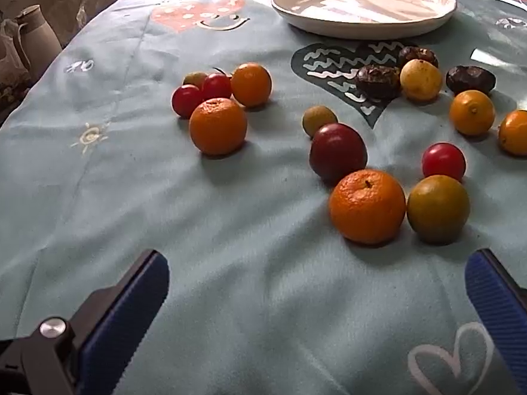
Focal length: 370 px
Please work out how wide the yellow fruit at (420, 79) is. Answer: about 1.5 inches
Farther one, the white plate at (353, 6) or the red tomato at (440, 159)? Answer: the white plate
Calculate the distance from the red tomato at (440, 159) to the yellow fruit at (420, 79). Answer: about 4.0 inches
